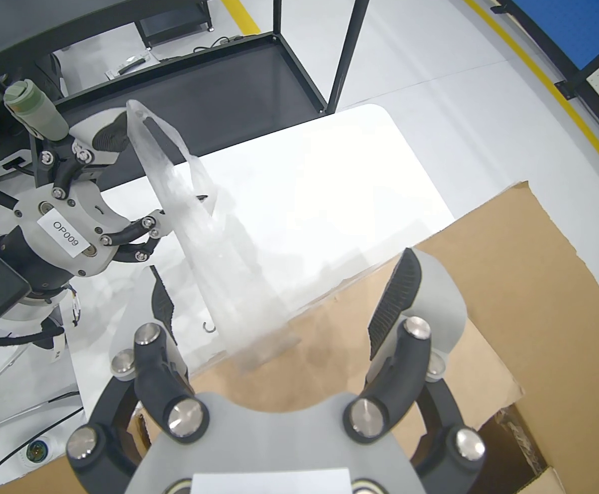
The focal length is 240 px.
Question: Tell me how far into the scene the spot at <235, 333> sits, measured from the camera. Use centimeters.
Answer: Somewhere near 16.1 centimeters.

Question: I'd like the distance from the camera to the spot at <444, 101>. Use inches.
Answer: 49.2 inches.

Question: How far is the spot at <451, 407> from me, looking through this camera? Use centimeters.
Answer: Estimated at 7.5 centimeters.

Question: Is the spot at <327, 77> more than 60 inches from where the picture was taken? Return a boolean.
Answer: false

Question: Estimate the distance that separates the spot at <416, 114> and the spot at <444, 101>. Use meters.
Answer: 0.214 meters or so.

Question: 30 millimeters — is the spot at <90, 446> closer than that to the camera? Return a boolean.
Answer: false

